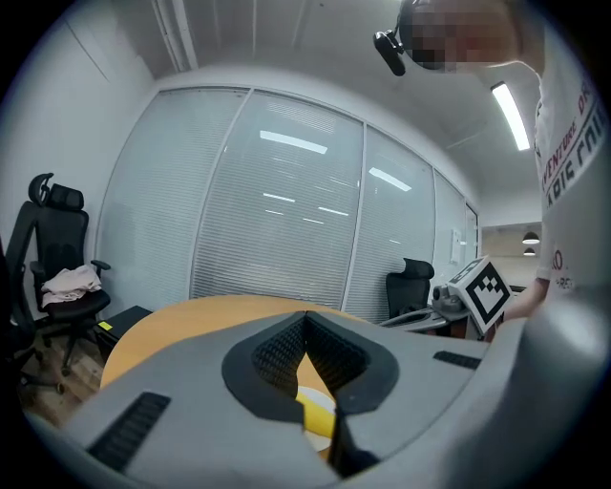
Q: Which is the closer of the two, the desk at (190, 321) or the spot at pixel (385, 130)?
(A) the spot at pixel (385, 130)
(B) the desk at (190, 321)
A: B
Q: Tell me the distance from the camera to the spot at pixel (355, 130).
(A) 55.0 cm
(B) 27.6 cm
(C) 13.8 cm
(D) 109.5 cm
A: D
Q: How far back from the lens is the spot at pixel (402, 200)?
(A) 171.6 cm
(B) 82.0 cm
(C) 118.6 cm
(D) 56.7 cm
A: C
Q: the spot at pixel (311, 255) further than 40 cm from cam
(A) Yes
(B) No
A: A
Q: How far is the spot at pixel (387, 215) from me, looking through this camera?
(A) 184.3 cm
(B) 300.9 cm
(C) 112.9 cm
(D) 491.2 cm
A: C
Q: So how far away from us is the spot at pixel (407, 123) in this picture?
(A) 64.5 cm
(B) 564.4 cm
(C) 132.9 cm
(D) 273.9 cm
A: C
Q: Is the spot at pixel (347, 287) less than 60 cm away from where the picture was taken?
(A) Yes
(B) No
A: B
